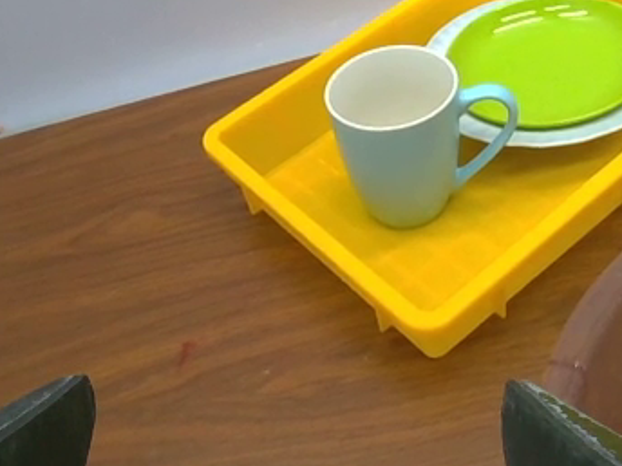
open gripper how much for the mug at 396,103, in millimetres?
114 mm.
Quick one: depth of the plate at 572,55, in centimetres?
52.4 cm.
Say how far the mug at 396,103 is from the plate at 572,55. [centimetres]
15.7 cm.
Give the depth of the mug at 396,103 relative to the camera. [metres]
0.467 m.
